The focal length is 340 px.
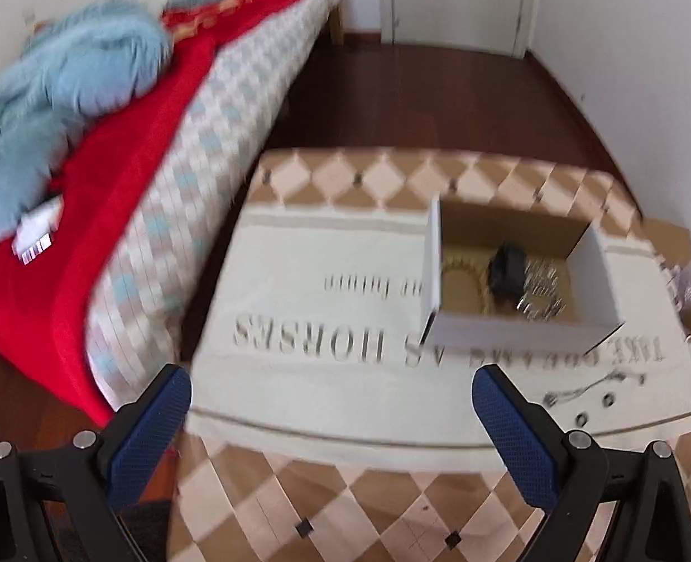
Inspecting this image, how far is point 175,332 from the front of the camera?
37.9 cm

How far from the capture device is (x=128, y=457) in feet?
0.204

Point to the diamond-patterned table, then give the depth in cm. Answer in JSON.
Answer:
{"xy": [383, 530], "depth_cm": 22.0}

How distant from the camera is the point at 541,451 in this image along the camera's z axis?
6.6 cm

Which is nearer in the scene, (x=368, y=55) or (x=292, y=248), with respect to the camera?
(x=292, y=248)

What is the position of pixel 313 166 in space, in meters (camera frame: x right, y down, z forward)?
(-0.041, -0.152, 0.438)

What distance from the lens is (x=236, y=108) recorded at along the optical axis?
53.6 centimetres

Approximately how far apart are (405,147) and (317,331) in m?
1.008

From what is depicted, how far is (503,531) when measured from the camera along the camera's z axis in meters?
0.208

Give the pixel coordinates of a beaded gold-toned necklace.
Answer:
[467,279]

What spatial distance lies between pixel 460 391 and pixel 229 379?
0.681ft

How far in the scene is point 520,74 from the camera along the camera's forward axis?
1505 millimetres

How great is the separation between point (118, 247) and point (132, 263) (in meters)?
0.030

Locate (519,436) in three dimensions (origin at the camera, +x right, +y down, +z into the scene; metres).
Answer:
(0.047, 0.042, 0.077)

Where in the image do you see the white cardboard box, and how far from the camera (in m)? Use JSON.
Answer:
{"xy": [517, 329], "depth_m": 0.248}

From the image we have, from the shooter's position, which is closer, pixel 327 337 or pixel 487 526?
pixel 487 526

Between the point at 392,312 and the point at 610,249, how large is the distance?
30.7cm

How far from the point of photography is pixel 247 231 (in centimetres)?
38.7

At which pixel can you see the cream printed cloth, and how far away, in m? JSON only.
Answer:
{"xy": [305, 279], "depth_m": 0.348}

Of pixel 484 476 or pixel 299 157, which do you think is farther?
pixel 299 157

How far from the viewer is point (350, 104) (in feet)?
4.319
